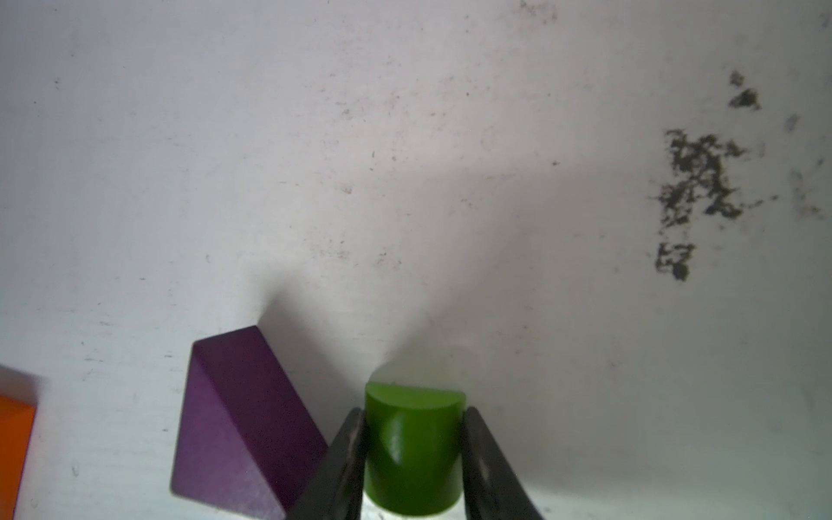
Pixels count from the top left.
The green half-round block at pixel (413, 459) lies roughly 0.4 in from the fingertips.
The Euclidean distance from the gripper fingertips to the purple triangle at pixel (237, 427) is 2.1 in.
